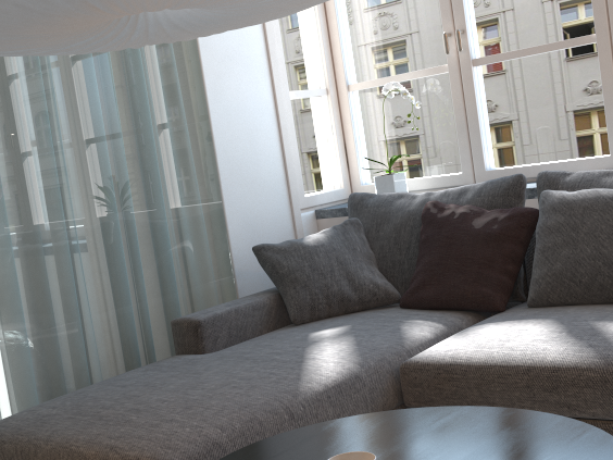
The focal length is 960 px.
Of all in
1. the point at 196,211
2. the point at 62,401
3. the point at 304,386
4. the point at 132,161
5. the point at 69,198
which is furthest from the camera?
the point at 196,211

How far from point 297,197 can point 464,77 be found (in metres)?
0.93

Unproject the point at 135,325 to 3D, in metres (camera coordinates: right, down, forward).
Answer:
(-0.67, 0.37, 3.71)

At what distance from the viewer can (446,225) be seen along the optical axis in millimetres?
3698

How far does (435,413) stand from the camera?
7.11 feet

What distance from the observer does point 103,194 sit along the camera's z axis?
363 centimetres

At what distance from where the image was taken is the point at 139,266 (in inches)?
148

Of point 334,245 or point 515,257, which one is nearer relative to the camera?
point 515,257

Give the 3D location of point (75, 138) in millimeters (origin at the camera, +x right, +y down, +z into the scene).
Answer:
(-860, -340, 3543)

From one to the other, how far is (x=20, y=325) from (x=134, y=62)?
3.81 feet

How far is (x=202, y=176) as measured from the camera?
13.3 feet

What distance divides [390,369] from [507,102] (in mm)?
62436

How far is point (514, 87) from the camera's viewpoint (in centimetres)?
6313

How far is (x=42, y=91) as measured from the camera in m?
3.44

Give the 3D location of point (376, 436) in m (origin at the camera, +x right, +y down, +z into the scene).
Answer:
(0.15, 0.44, 2.06)

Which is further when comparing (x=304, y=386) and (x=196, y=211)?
(x=196, y=211)

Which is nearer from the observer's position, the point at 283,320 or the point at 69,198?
the point at 69,198

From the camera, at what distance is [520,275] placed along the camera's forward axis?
12.0 feet

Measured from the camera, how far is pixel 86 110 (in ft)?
11.8

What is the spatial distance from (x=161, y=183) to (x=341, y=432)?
1971 mm

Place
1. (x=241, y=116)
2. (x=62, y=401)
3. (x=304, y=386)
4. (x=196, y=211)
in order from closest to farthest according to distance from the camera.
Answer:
1. (x=304, y=386)
2. (x=62, y=401)
3. (x=196, y=211)
4. (x=241, y=116)

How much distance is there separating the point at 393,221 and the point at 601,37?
3.70 ft

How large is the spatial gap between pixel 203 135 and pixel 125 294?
2.65ft
